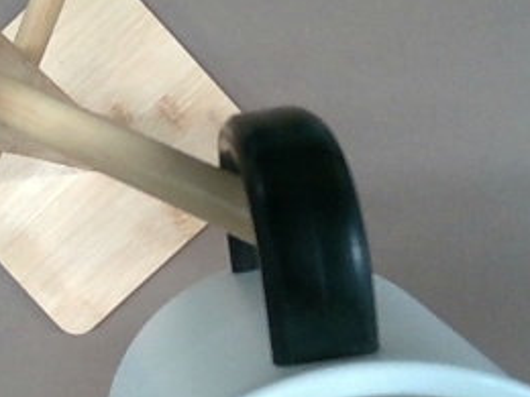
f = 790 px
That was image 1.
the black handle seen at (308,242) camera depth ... 4.4 inches
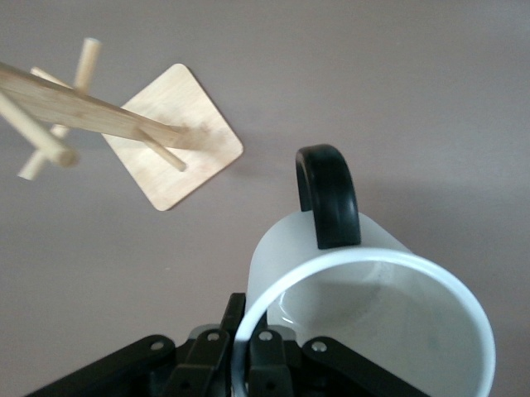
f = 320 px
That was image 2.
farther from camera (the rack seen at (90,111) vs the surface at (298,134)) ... The surface at (298,134)
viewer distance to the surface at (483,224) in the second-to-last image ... 19.0 inches
